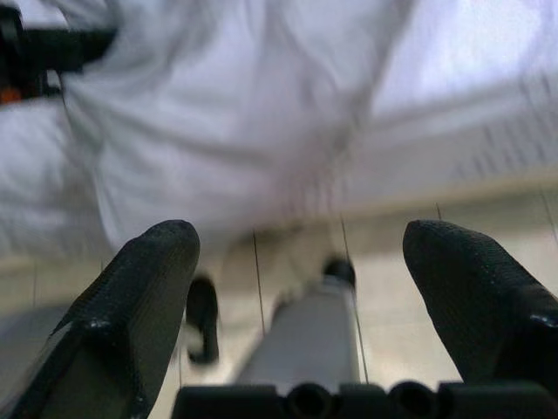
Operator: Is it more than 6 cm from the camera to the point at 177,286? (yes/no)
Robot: Yes
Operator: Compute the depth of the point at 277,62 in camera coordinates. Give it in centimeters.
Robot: 24.9 cm
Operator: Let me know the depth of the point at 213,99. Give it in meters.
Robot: 0.249 m
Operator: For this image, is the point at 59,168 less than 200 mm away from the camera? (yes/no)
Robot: No
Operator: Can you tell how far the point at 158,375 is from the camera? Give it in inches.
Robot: 2.9 in
